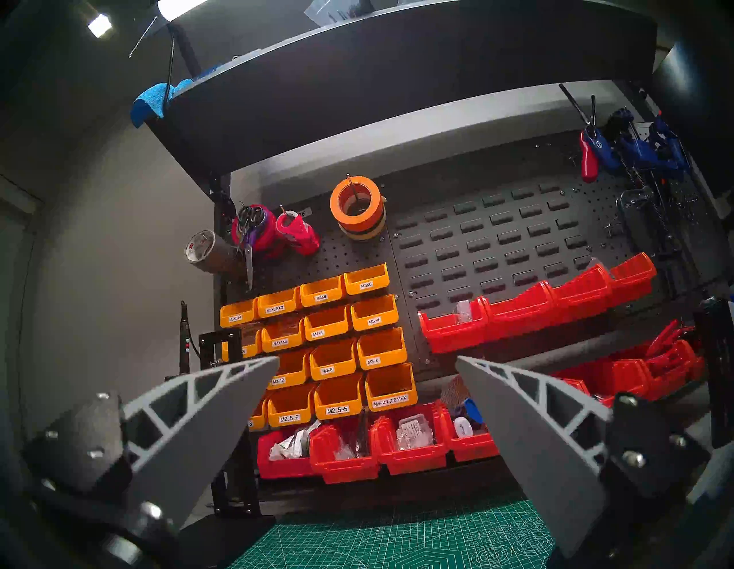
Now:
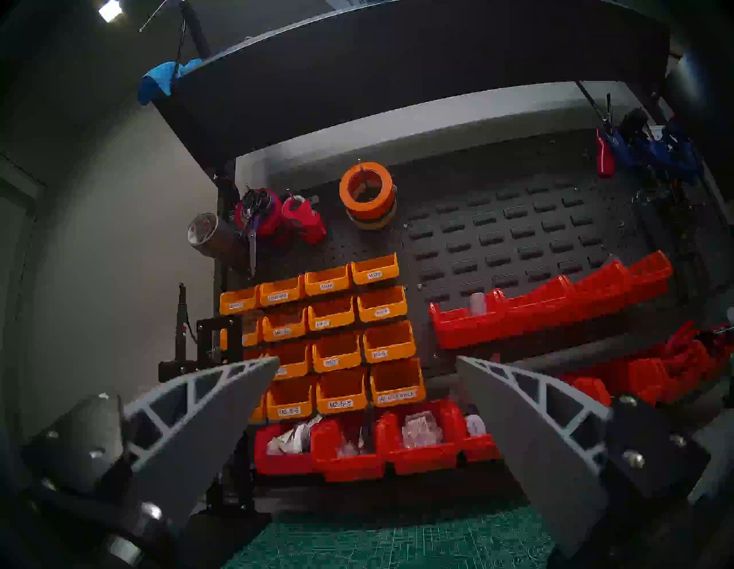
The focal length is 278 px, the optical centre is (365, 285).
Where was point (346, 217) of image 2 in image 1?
[338, 229]
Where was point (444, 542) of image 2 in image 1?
[436, 537]
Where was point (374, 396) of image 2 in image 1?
[369, 401]
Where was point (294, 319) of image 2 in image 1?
[291, 330]
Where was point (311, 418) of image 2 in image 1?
[310, 424]
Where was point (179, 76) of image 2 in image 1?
[171, 98]
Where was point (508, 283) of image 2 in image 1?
[495, 288]
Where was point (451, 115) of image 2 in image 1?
[439, 123]
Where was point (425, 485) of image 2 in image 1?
[421, 484]
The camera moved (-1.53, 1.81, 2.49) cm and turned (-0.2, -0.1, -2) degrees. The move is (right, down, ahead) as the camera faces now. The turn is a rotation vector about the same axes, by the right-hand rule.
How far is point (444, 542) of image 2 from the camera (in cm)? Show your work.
Same point in image 1: (436, 537)
Lens distortion: too large to triangulate
Estimated depth ~ 29.2 cm
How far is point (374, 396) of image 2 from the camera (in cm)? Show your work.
Same point in image 1: (369, 401)
Lens distortion: small
With the camera's turn undone = (369, 401) rotated by (0.2, 0.1, 2) degrees = (365, 400)
Shift in x = 365 - 374 = -9 px, too small to triangulate
Estimated depth ~ 48.0 cm
